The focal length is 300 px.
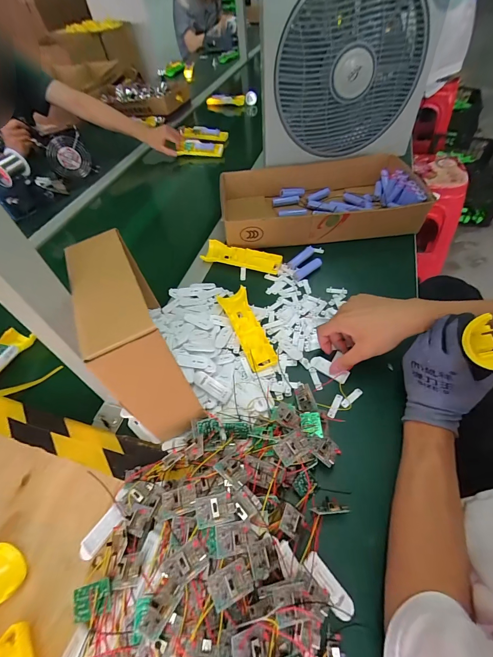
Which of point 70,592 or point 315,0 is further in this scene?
point 315,0

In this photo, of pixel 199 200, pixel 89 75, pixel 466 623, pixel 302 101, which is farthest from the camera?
pixel 89 75

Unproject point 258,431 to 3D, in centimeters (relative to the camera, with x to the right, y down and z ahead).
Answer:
(1.5, 12.8, 37.9)

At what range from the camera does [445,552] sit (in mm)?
269

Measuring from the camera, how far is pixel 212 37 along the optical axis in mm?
1423

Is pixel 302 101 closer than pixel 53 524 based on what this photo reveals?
No

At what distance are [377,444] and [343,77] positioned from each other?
0.659 m

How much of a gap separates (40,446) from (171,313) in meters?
0.272

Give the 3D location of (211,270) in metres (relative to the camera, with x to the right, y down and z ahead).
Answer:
(-0.073, -0.122, 0.636)

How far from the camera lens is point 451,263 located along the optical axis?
1503 millimetres

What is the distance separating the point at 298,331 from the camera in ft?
1.669

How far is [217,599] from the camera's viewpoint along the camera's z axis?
0.263 meters

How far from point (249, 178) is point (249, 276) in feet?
0.896

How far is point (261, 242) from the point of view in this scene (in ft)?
2.067

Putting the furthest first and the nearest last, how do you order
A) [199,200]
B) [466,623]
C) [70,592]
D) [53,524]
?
[199,200], [53,524], [70,592], [466,623]

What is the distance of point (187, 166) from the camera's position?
0.994m

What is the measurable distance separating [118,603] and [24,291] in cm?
30.4

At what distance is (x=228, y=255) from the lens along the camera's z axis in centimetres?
62.3

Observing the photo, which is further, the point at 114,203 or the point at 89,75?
the point at 89,75

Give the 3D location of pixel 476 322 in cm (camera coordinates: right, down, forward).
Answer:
(21.1, -0.6, 27.9)

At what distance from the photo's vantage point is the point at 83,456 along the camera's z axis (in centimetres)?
39.7

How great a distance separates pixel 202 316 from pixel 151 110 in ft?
3.210

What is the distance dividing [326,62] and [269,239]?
0.335m
